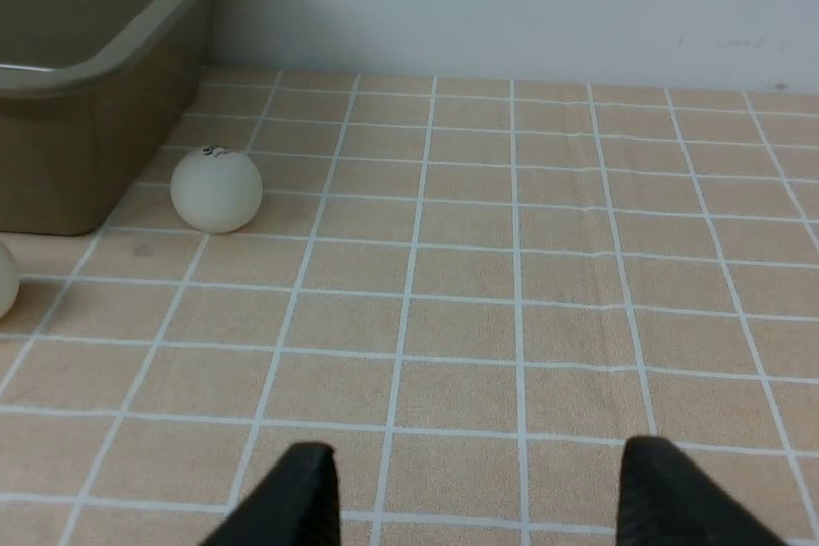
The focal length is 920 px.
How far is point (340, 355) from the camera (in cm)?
36.6
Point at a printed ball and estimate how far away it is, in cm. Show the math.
Pixel: (214, 175)
Opposite edges: (172, 177), (259, 203)
Size in pixels = √((259 - 172)² + (203 - 177)²) = 91 px
Physical size ≈ 3.9 cm
Distance = focal length × physical size / size in pixels = 920 × 3.9 / 91 = 39.4 cm
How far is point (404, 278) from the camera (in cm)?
40.9
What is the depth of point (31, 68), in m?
0.56
